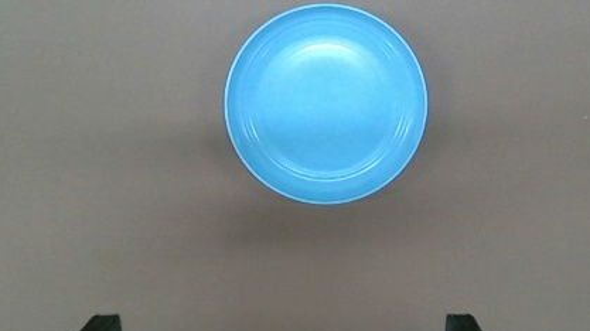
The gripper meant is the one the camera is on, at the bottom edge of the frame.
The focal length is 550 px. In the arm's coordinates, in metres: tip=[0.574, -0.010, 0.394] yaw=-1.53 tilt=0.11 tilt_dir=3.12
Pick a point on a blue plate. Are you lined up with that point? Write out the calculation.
Blue plate: pixel (326, 99)
Spot straight below the gripper: (311, 103)
Error right in the picture ≈ 0.015 m
Error up in the picture ≈ 0.002 m
Picture right, in the arm's axes = (cos(yaw), sin(yaw)) = (cos(-1.53), sin(-1.53)) = (0.041, -0.999)
Picture up, in the arm's axes = (-sin(yaw), cos(yaw)) = (0.999, 0.041)
Move = error right × picture right + error up × picture up = 0.015 × (0.041, -0.999) + 0.002 × (0.999, 0.041) = (0.003, -0.015) m
Goal = tip + move = (0.574, -0.010) + (0.003, -0.015) = (0.577, -0.025) m
Length of the move = √(0.003² + (-0.015)²) = 0.015 m
Lined up (within 0.02 m)? 0.015 < 0.02, so yes
